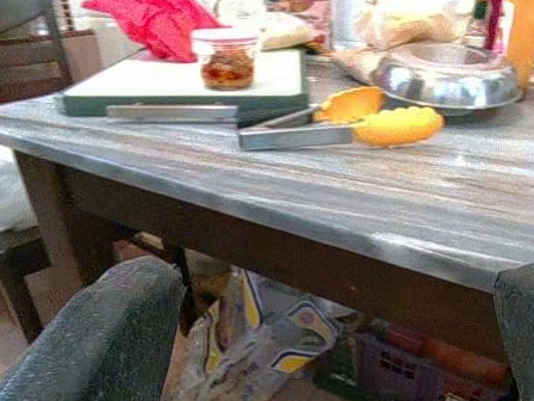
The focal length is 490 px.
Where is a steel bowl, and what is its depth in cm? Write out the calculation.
Position in the image: (447, 76)
Edges: (379, 63), (518, 90)
Size in pixels = √((518 - 379)² + (90 - 63)²) = 142 px
True size ≈ 15.7 cm
Distance = focal length · true size / size in pixels = 490 · 15.7 / 142 = 54.2 cm
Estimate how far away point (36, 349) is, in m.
0.065
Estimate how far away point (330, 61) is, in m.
0.846
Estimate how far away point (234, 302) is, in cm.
105.2
